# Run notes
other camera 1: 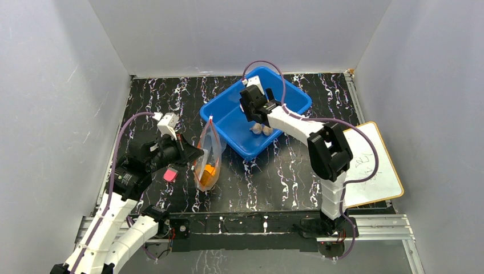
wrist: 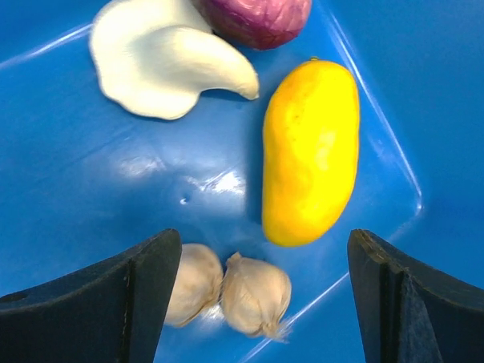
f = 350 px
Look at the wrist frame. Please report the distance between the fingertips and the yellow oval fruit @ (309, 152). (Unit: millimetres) About 70 mm
